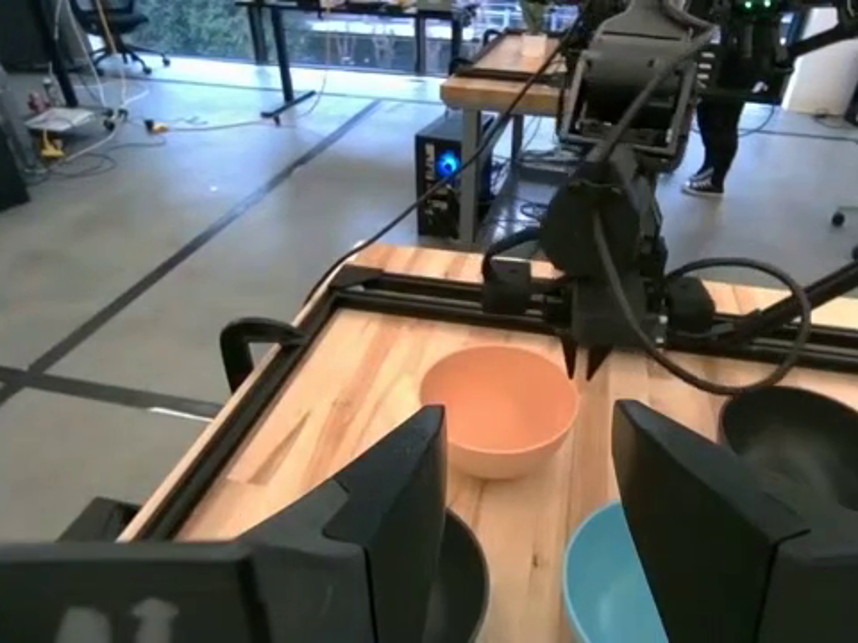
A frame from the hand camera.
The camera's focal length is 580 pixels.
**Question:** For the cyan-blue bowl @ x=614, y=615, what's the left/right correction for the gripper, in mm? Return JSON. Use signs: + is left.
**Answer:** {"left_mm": -91}

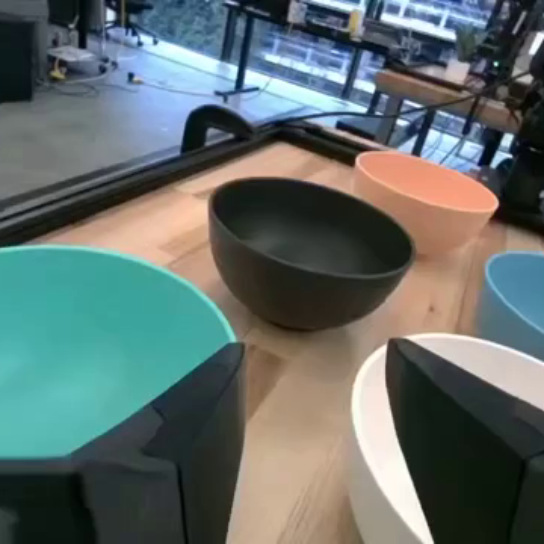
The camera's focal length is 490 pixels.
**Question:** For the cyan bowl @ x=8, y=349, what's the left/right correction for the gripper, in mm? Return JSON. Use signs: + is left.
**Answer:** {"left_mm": 137}

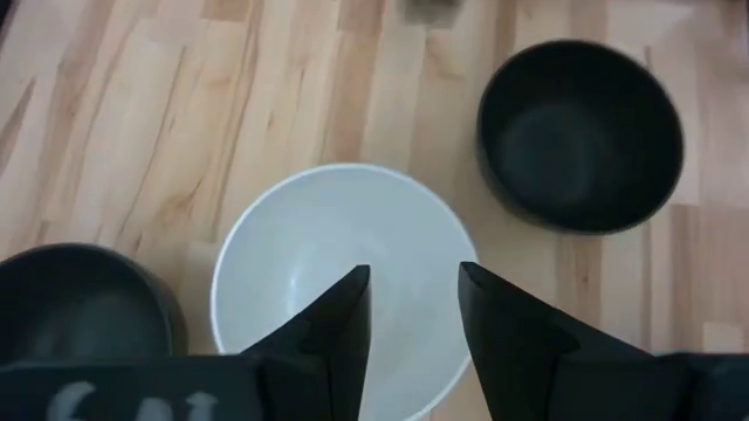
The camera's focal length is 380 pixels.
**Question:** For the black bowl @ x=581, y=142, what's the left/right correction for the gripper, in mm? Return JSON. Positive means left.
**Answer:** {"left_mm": -165}

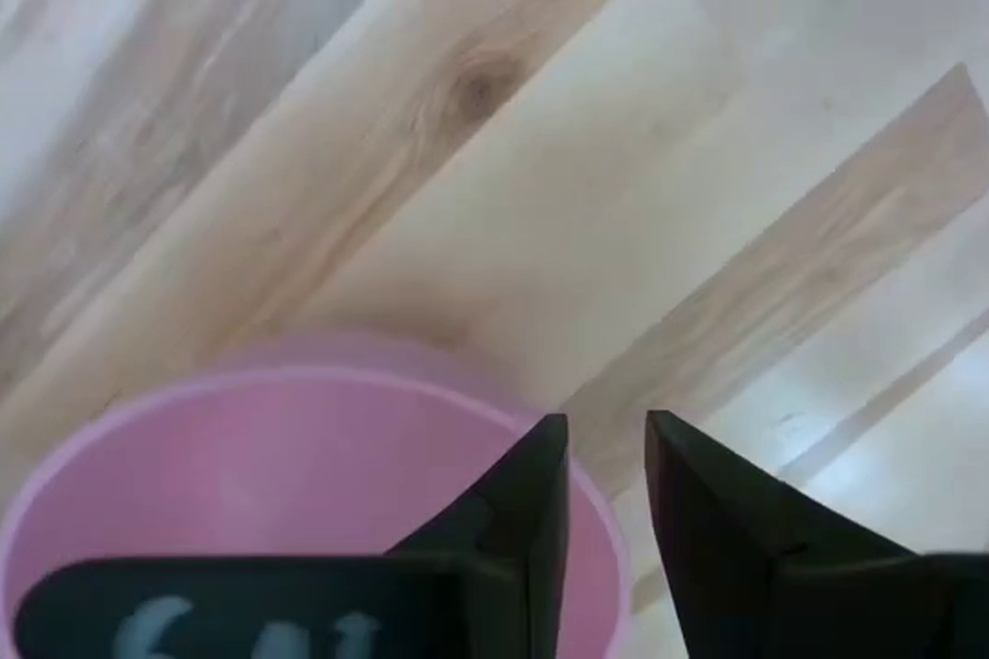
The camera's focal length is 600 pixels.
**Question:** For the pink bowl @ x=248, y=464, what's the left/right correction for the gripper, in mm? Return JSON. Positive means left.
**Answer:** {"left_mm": 109}

